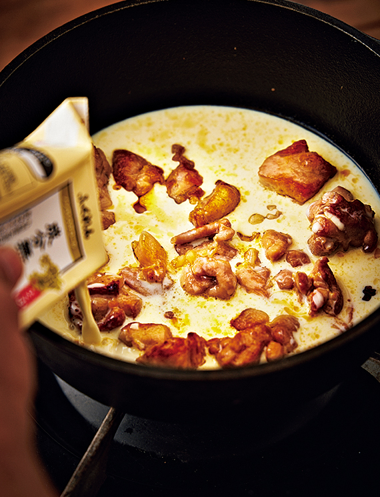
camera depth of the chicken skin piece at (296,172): 466 millimeters
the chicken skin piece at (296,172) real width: 38 millimeters
